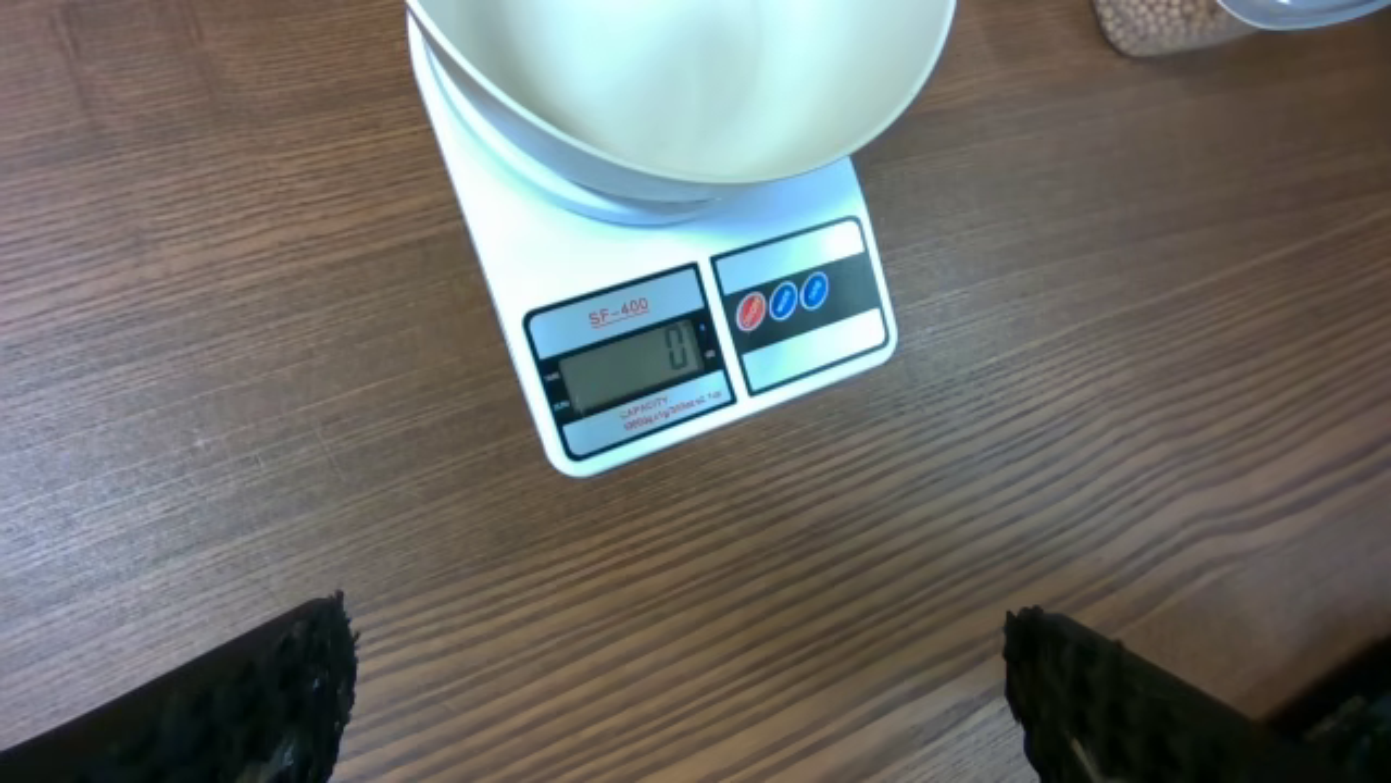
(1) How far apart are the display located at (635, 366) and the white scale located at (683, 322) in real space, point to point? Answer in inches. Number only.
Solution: 1.0
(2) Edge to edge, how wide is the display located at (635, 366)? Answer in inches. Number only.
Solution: 0.8
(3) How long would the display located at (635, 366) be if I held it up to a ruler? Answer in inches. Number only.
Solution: 2.0
